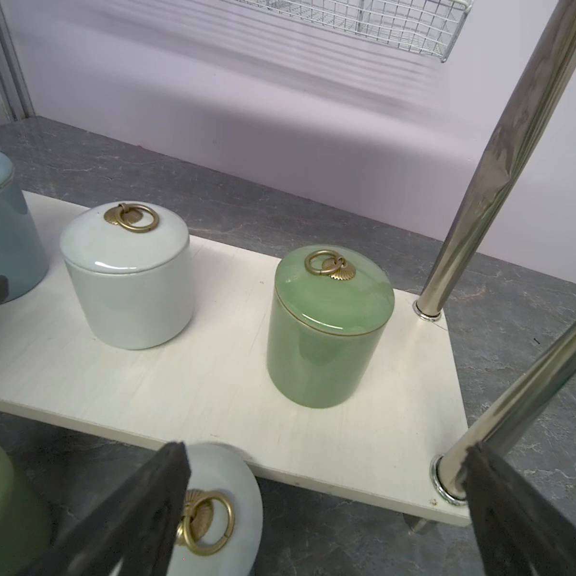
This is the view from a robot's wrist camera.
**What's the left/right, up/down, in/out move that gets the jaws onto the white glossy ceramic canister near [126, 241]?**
Left by 0.124 m, up by 0.018 m and forward by 0.127 m.

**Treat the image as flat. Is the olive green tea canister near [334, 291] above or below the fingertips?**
Above.

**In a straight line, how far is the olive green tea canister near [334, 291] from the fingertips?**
0.111 m.

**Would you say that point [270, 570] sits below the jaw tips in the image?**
Yes.

